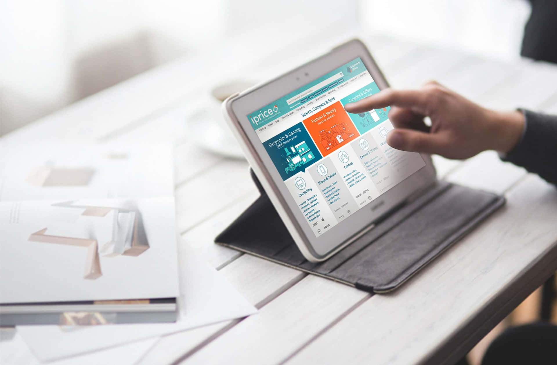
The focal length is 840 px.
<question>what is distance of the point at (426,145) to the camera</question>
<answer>Somewhere near 76.9 cm.</answer>
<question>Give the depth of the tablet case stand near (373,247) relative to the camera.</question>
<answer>79.0 cm from the camera.</answer>
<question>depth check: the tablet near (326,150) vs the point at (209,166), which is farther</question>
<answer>The point at (209,166) is further away.</answer>
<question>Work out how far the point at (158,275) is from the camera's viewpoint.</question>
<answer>The depth is 73.2 cm.</answer>
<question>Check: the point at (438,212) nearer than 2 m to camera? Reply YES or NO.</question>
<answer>YES</answer>
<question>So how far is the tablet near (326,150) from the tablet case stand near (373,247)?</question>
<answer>Looks like 10.1 cm.</answer>
